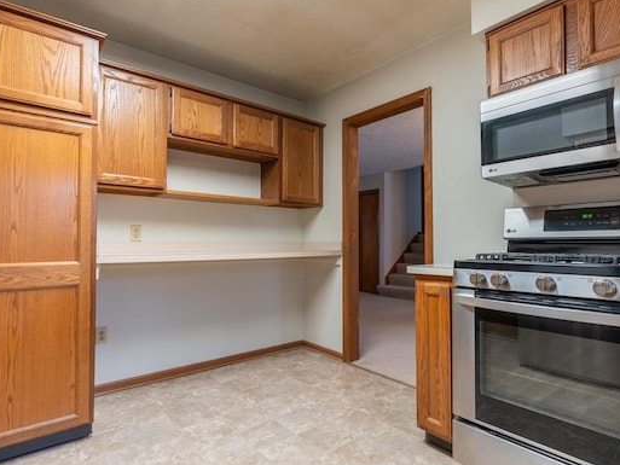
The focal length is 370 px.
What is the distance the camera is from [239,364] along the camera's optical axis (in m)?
3.11

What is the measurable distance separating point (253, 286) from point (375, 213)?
4.71 meters

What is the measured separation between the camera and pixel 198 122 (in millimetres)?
2677

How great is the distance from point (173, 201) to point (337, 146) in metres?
1.46

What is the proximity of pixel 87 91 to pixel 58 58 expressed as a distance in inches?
7.2

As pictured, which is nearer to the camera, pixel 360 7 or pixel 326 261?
pixel 360 7

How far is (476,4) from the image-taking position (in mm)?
1896

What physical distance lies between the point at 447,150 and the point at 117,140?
2097 millimetres

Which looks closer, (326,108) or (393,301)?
(326,108)

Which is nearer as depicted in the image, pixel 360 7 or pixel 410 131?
pixel 360 7

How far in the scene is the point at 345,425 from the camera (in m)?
2.04

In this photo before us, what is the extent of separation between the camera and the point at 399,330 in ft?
14.1

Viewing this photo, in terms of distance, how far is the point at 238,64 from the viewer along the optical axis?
289cm

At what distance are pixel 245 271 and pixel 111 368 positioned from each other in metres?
1.21

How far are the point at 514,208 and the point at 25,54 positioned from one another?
8.36 ft

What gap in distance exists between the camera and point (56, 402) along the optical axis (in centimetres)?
184

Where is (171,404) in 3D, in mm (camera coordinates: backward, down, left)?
(-2344, 1073, 869)

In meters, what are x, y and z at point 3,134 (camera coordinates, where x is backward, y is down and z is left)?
(-1.74, -0.45, 1.42)

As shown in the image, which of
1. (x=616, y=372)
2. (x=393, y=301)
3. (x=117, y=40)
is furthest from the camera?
(x=393, y=301)

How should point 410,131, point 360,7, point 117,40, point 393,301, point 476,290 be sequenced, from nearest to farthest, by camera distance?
point 476,290 → point 360,7 → point 117,40 → point 410,131 → point 393,301

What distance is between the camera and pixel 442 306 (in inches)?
68.4

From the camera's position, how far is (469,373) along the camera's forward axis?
161 centimetres

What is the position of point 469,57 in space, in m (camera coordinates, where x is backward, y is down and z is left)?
(-2.28, -1.09, -0.99)
